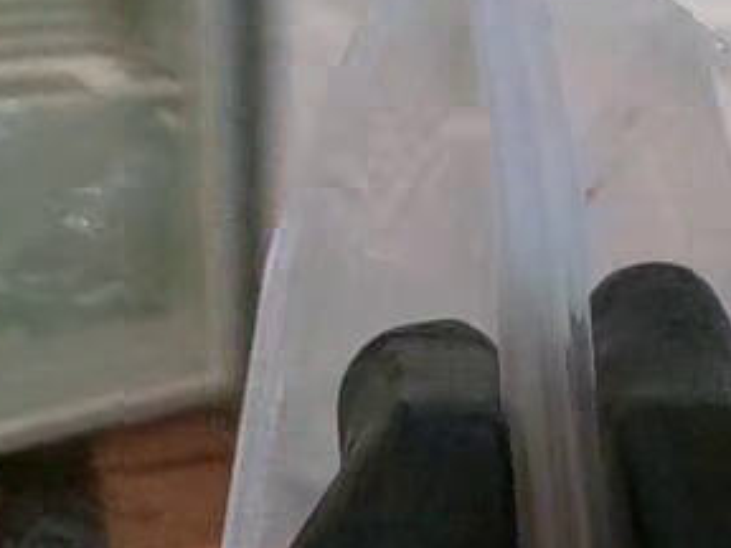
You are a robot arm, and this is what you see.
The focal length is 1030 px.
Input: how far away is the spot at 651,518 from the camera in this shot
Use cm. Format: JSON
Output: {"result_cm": 6.5}
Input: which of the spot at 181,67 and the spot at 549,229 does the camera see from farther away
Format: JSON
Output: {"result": "spot at 181,67"}
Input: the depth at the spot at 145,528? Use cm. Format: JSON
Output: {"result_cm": 74.7}
